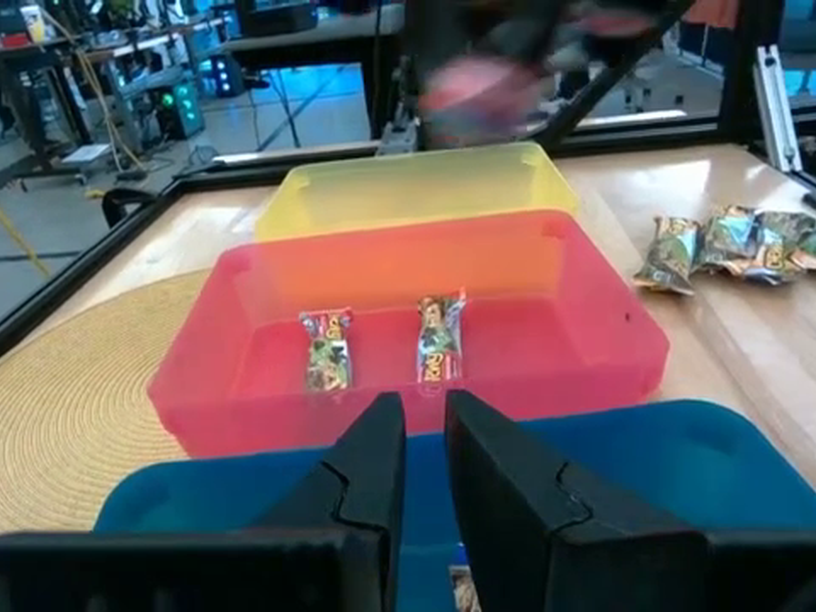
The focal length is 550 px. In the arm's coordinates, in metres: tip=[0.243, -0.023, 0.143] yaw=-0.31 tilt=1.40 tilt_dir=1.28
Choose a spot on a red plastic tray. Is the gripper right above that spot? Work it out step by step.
Red plastic tray: at (565, 347)
Going straight down, the gripper lands: below the picture
Offset right in the picture ≈ 0.105 m
Offset up in the picture ≈ 0.225 m
Picture right, in the arm's axes = (cos(yaw), sin(yaw)) = (cos(-0.31), sin(-0.31)) = (0.952, -0.305)
Picture up, in the arm's axes = (-sin(yaw), cos(yaw)) = (0.305, 0.952)
Move = offset right · picture right + offset up · picture up = 0.105 · (0.952, -0.305) + 0.225 · (0.305, 0.952) = (0.169, 0.182) m
Goal = tip + move = (0.243, -0.023) + (0.169, 0.182) = (0.412, 0.159) m
Length of the move = √(0.169² + 0.182²) = 0.248 m
Lined up (within 0.02 m)? 0.248 ≥ 0.02, so no
